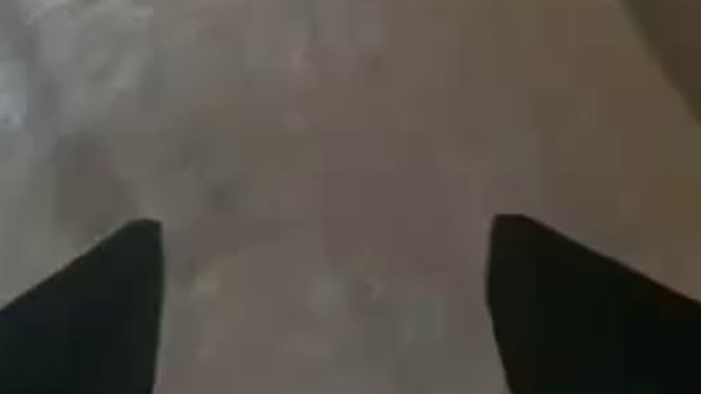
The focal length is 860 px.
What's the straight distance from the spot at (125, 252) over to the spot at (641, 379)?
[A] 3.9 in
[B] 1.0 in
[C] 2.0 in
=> C
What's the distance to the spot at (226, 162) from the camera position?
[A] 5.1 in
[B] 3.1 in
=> A
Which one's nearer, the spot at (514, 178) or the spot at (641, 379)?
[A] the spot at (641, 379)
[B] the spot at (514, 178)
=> A
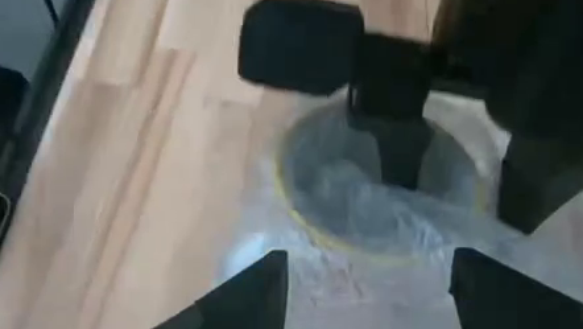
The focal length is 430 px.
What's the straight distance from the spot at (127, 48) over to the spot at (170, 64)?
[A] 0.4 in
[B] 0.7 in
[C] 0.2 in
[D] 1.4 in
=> D
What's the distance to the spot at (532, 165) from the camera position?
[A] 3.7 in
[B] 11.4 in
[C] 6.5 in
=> C
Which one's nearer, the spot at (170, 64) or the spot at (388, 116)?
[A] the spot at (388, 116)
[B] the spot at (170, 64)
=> A
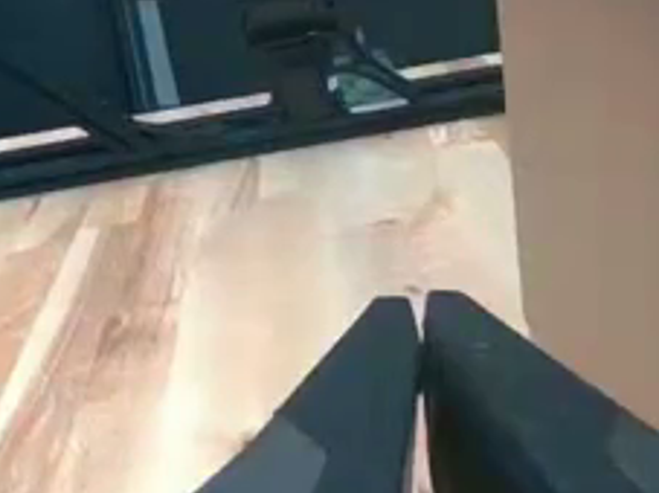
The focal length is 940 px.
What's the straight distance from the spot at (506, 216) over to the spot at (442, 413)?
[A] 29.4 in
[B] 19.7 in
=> B
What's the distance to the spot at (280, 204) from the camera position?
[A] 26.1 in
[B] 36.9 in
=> A
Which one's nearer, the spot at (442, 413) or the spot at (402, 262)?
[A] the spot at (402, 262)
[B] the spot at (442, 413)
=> B
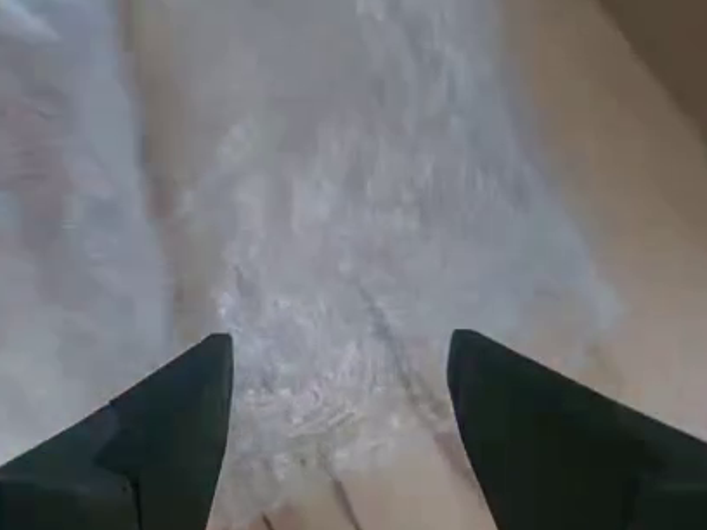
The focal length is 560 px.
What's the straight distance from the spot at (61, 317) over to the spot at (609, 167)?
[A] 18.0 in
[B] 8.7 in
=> B
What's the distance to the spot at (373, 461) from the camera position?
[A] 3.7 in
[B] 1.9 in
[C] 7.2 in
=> C
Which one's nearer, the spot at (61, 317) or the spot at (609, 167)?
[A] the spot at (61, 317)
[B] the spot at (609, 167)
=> A
